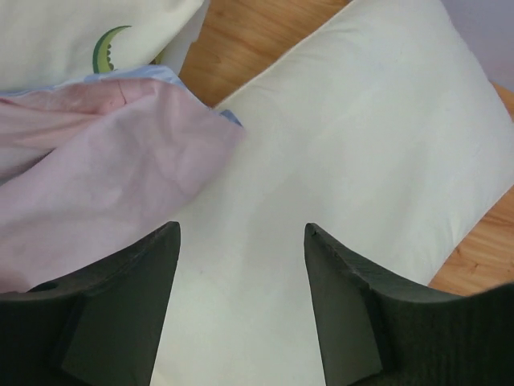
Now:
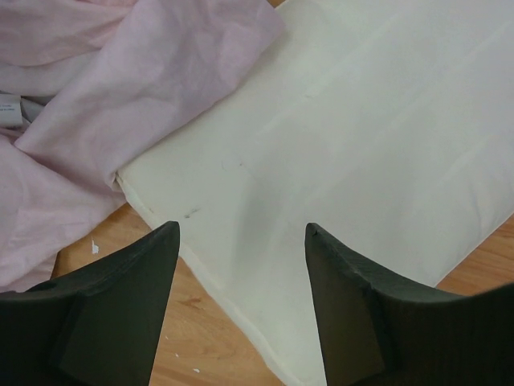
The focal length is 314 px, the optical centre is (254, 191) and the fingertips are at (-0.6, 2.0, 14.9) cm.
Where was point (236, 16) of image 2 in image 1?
[200, 132]
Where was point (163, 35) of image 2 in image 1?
[122, 159]
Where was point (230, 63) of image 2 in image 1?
[192, 172]
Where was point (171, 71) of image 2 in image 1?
[129, 193]
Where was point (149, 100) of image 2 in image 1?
[105, 224]
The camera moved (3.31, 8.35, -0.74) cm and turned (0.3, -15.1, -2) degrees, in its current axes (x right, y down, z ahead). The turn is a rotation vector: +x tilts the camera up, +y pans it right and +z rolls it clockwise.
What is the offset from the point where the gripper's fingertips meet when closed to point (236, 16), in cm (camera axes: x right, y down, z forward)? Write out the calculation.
In image 1: (200, 132)
Lens distortion: small
Corrected for the turn = (200, 132) rotated by (-0.3, 15.1, 2) degrees = (285, 134)
Shift in y = 134 - 16 = 118 px
Pixels from centre = 134 - 191 = -57 px
Depth = (focal length * move down - pixels from centre * move ahead) / shift = (314 * 8.35 - (-57) * (-0.74)) / 118 = (2621.9 - 42.18) / 118 = 2579.72 / 118 = 21.9 cm
Right of the camera = (x - centre x) * depth / focal length = (236 - 254) * 21.9 / 314 = -1.3 cm
Down from the camera = (y - centre y) * depth / focal length = (16 - 191) * 21.9 / 314 = -12.2 cm
From the fingertips = (right, down, depth) - fingertips = (-1.3, -12.2, 21.9) - (-0.6, 2.0, 14.9) = (-0.7, -14.2, 7.0) cm
Between the fingers? no
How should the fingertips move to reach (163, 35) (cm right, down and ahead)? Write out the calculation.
In image 1: (122, 159)
Lens distortion: small
Corrected for the turn = (122, 159) rotated by (-0.3, 15.1, 2) degrees = (213, 160)
Shift in y = 160 - 35 = 125 px
Pixels from centre = 160 - 191 = -31 px
Depth = (focal length * move down - pixels from centre * move ahead) / shift = (314 * 8.35 - (-31) * (-0.74)) / 125 = (2621.9 - 22.94) / 125 = 2598.96 / 125 = 20.8 cm
Right of the camera = (x - centre x) * depth / focal length = (163 - 254) * 20.8 / 314 = -6.0 cm
Down from the camera = (y - centre y) * depth / focal length = (35 - 191) * 20.8 / 314 = -10.3 cm
From the fingertips = (right, down, depth) - fingertips = (-6.0, -10.3, 20.8) - (-0.6, 2.0, 14.9) = (-5.4, -12.3, 5.9) cm
Between the fingers? no
